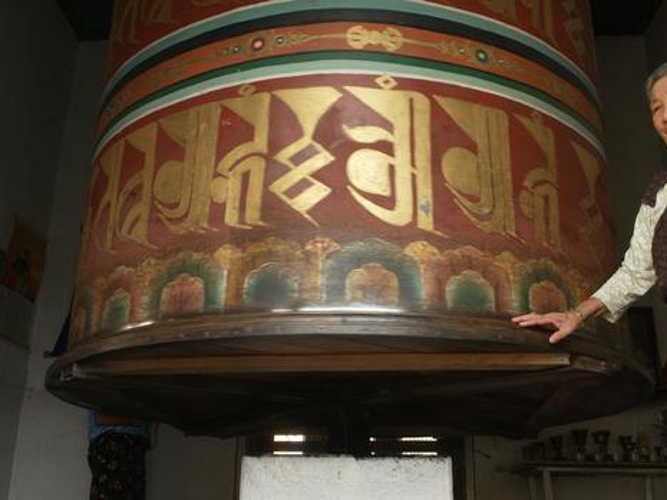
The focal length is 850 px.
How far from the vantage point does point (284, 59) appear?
352 centimetres

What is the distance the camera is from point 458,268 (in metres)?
3.18

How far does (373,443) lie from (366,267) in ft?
12.9

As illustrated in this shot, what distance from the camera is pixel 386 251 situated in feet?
10.4

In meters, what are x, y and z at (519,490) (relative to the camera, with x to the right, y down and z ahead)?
(1.39, 1.80, 6.32)

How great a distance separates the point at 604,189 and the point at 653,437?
315 cm

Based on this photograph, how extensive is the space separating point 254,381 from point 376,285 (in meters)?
1.21

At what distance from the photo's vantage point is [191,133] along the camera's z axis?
141 inches

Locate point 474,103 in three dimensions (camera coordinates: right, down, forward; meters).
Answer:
(0.58, -0.60, 3.47)

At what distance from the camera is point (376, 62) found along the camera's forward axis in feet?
11.3

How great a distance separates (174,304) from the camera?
329 cm

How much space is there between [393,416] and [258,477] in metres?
2.35

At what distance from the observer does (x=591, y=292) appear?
355cm

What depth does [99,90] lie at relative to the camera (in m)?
7.75

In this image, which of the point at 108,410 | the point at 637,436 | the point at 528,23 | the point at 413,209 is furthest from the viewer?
the point at 637,436

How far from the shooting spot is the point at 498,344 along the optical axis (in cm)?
315

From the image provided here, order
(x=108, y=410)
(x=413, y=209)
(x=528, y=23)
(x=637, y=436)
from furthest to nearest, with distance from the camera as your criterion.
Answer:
(x=637, y=436)
(x=108, y=410)
(x=528, y=23)
(x=413, y=209)

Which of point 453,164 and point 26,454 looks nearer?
point 453,164

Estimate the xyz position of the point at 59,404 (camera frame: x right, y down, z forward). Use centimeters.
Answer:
(-217, 123, 678)

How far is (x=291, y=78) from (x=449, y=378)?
151 centimetres

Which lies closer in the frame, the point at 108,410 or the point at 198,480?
the point at 108,410

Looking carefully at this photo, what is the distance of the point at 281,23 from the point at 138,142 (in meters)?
0.84
